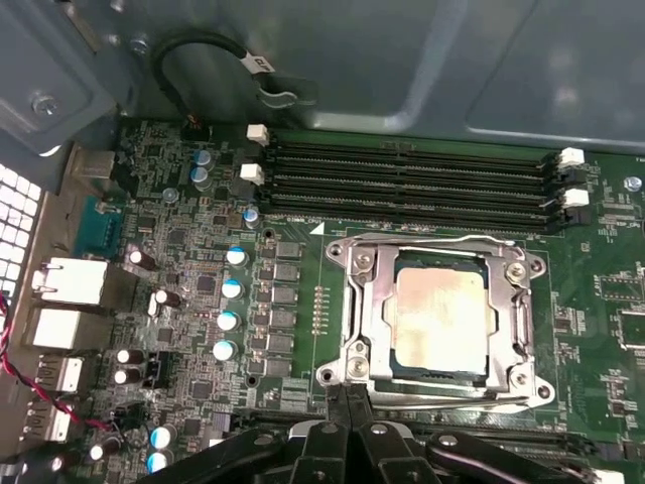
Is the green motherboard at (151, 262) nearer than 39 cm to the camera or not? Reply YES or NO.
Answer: YES
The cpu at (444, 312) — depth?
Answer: 17.2 cm
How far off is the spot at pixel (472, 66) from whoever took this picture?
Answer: 15.5 cm
